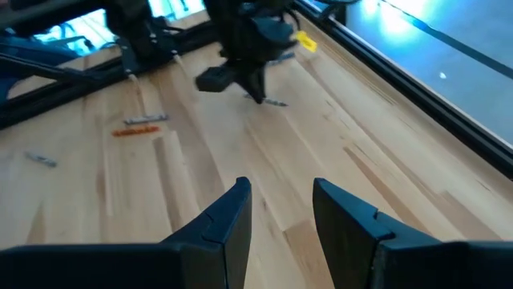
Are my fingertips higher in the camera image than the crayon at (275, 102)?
No.
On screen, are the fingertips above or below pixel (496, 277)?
Above.
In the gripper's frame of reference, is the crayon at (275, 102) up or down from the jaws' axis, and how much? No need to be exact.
Down 37 millimetres.
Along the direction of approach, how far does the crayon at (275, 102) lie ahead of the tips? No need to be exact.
~362 millimetres.
